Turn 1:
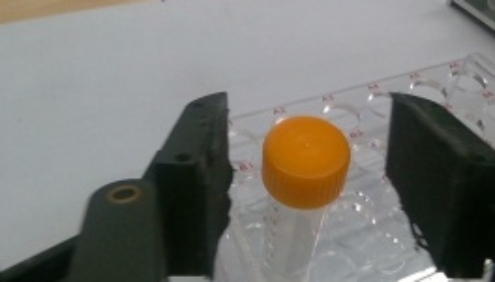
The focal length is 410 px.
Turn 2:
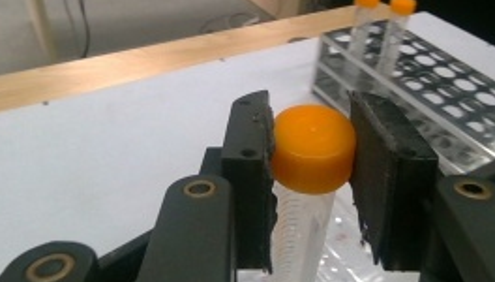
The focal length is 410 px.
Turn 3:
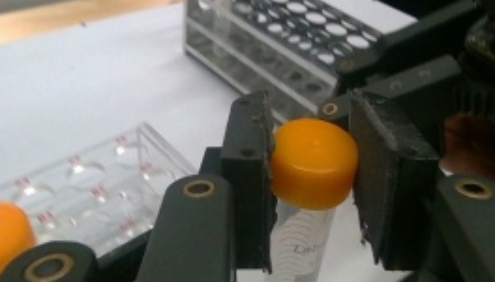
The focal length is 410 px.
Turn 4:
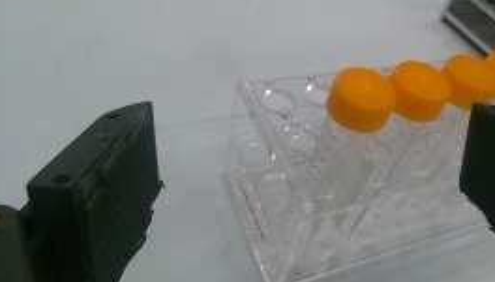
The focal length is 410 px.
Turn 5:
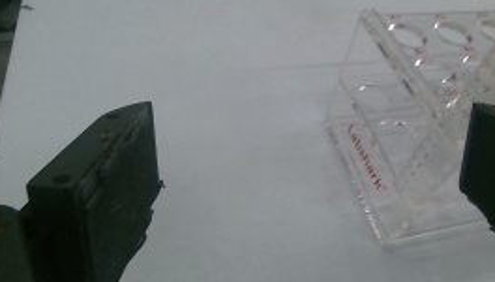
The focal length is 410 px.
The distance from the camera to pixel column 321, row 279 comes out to 17.3 cm.
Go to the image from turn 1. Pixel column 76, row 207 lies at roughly 22.7 cm from the camera.
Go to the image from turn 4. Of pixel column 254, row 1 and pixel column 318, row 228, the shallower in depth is pixel column 318, row 228.
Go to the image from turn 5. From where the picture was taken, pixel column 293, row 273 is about 17.3 cm away.
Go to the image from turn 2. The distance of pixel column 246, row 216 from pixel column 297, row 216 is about 2.3 cm.
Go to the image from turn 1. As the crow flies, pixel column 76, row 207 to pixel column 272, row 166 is 17.0 cm.
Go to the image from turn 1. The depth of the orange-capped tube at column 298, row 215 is 10.0 cm.
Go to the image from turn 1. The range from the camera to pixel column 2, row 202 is 23.0 cm.
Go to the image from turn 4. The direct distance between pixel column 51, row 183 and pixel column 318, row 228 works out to 12.2 cm.
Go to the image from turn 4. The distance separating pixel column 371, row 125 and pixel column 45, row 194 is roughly 9.5 cm.
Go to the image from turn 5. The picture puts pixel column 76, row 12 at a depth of 27.1 cm.
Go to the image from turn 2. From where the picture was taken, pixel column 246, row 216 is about 8.1 cm away.
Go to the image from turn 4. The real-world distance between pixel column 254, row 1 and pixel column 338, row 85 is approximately 29.9 cm.
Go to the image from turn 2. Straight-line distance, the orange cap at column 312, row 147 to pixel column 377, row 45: 33.8 cm.
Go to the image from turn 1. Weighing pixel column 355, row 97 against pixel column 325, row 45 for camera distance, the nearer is pixel column 355, row 97.
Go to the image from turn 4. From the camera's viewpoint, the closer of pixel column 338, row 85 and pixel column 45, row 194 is pixel column 45, row 194.
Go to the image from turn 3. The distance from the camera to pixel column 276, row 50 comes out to 31.1 cm.
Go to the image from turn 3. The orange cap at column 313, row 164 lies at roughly 9.4 cm from the camera.
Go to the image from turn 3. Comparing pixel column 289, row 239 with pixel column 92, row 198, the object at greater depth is pixel column 92, row 198.
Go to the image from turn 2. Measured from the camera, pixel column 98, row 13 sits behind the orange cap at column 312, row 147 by 200.1 cm.
